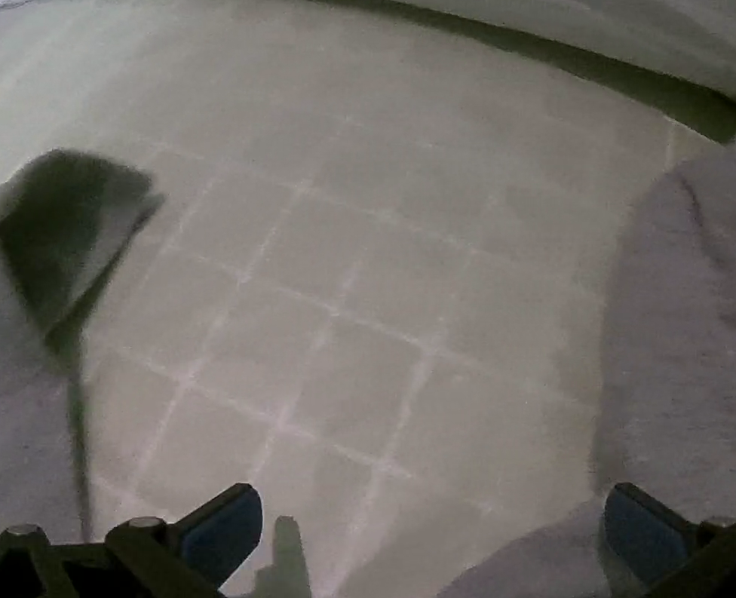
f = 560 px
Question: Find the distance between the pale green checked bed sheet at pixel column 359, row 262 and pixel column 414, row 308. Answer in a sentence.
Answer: I'd say 2.7 cm.

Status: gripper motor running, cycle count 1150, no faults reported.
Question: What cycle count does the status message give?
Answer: 1150 cycles

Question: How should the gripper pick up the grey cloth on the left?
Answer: Pinch the raised, folded part near its top and lift slowly so that it doesn't drag the surface below.

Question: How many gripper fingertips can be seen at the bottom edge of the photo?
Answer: Two

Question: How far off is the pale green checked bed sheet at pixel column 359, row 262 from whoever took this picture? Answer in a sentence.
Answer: It's about 20.6 cm away.

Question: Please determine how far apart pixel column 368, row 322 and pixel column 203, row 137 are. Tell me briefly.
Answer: About 11.7 cm.

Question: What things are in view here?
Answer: Grey fabric on both sides, a pale surface with a grid pattern, and gripper fingers

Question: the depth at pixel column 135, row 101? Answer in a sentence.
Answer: That's 24.8 cm.

